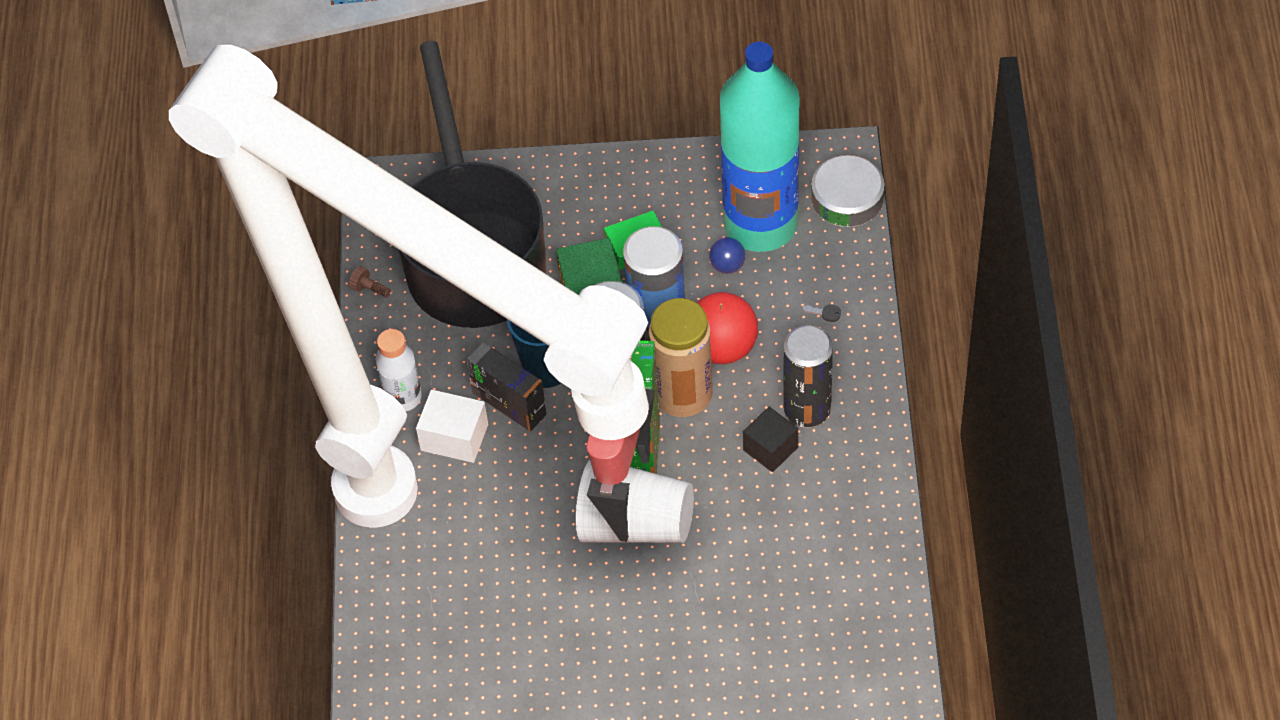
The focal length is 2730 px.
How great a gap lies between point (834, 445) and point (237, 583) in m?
1.130

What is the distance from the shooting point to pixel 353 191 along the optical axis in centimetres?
248.5

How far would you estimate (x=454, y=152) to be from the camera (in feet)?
10.389

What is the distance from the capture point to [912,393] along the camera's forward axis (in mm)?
3953

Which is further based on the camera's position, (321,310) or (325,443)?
(325,443)

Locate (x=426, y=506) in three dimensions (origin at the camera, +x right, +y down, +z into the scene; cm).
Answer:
(-23.6, 16.2, 302.3)

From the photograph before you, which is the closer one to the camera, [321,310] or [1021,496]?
[321,310]

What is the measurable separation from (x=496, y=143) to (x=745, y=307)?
1.245m

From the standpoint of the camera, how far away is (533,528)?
9.847 ft

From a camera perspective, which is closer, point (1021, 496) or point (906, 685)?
point (906, 685)

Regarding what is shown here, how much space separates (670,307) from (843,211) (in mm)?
312

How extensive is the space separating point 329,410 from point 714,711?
51.3 cm

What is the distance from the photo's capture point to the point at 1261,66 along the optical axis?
4252 mm

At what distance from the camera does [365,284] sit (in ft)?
10.392

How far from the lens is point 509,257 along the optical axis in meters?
2.513

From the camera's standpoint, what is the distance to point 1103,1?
14.228 ft

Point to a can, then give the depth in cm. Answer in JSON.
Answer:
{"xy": [847, 190], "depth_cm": 319.0}

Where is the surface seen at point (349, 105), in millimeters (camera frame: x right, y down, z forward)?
(-456, -399, 4287)
